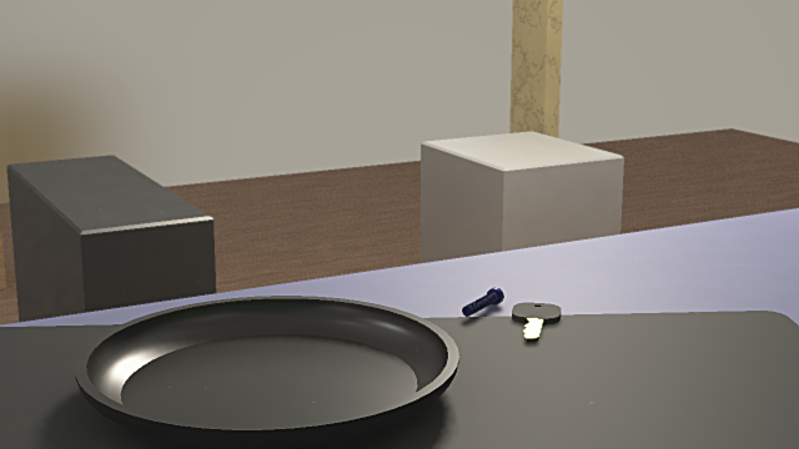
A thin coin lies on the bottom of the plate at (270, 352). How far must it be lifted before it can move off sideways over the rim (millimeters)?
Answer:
14 millimetres
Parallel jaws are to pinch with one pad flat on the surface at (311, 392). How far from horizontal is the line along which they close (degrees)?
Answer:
90°
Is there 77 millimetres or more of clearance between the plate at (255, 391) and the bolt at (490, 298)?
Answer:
No
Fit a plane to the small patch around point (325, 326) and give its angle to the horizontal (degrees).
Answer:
31°
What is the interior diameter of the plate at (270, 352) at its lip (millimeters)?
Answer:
157 millimetres
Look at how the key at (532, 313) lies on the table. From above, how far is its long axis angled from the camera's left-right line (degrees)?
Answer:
79°
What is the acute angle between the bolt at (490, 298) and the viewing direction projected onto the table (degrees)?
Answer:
33°
